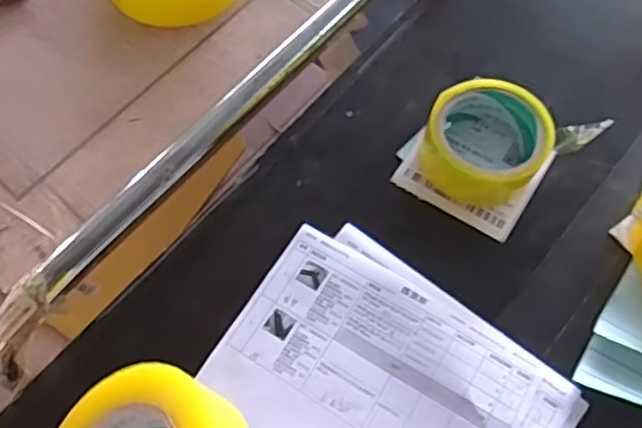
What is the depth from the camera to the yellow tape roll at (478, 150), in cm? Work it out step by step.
Edges: (420, 142), (555, 142)
Real span across the view ≈ 11.0 cm
Span in pixels = 555 − 420 = 135 px
Focal length ≈ 630 px
Distance = focal length × real span / span in pixels = 630 × 11.0 / 135 = 51.3 cm
